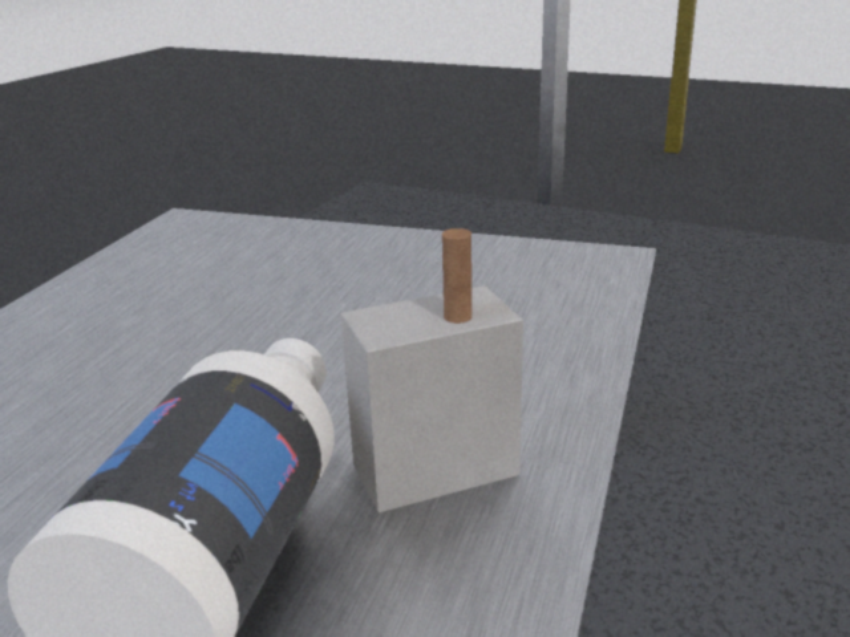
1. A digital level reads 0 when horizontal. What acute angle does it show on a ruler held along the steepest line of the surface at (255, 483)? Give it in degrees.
55
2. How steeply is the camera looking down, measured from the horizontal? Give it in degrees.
27
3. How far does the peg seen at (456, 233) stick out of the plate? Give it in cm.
3.6
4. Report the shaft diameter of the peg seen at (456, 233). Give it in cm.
1.1
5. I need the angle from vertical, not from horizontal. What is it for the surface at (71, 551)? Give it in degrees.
0
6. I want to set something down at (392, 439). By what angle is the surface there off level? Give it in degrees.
90
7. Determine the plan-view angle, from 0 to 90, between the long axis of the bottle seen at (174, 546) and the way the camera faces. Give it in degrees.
14
